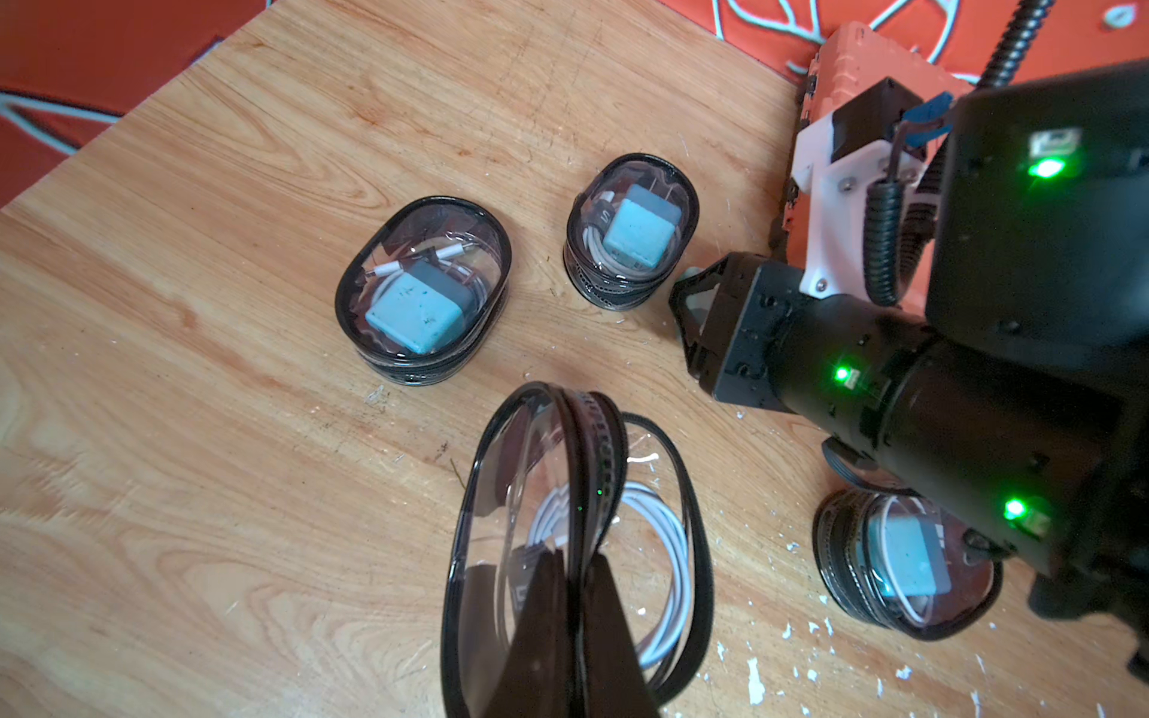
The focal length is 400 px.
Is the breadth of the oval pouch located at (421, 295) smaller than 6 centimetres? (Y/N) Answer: N
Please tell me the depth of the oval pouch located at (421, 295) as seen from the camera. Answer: Approx. 22 centimetres
